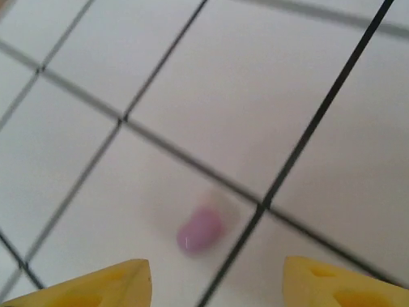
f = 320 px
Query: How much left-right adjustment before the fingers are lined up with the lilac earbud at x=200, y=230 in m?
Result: 0.006 m left.
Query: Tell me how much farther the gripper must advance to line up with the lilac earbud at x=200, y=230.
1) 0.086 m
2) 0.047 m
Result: 2)
